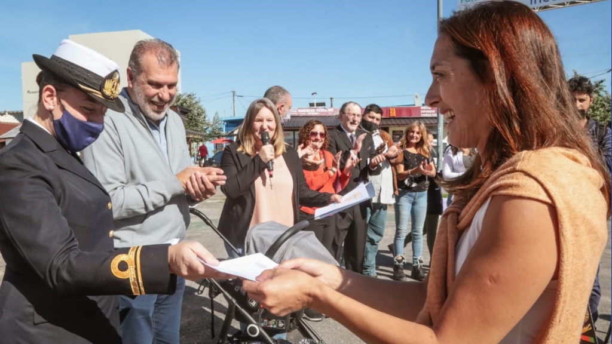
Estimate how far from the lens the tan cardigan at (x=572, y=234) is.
about 1.18 m
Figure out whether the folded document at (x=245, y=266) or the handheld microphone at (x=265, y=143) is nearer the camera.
the folded document
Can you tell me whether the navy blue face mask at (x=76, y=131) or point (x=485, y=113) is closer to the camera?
point (x=485, y=113)
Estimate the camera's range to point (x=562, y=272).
about 1.20 m
